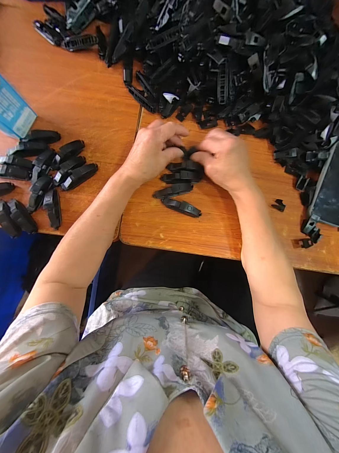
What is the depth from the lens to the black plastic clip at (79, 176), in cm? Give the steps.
Edges: (60, 188), (97, 164)
Physical size parallel to the image plane ≈ 8.4 cm
Apparent size = √((97 - 60)² + (188 - 164)²) = 44 px
Focal length ≈ 180 px
Depth = focal length × physical size / apparent size = 180 × 8.4 / 44 = 34.4 cm
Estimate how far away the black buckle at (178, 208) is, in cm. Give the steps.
Edges: (161, 199), (201, 214)
Physical size parallel to the image plane ≈ 8.5 cm
Apparent size = √((201 - 161)² + (214 - 199)²) = 43 px
Depth = focal length × physical size / apparent size = 180 × 8.5 / 43 = 35.6 cm
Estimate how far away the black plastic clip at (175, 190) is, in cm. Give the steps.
Edges: (152, 195), (193, 186)
Physical size parallel to the image plane ≈ 8.3 cm
Apparent size = √((193 - 152)² + (195 - 186)²) = 42 px
Depth = focal length × physical size / apparent size = 180 × 8.3 / 42 = 35.6 cm
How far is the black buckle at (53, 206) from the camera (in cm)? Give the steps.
Edges: (50, 189), (55, 230)
Physical size parallel to the image plane ≈ 7.6 cm
Apparent size = √((55 - 50)² + (230 - 189)²) = 41 px
Depth = focal length × physical size / apparent size = 180 × 7.6 / 41 = 33.4 cm
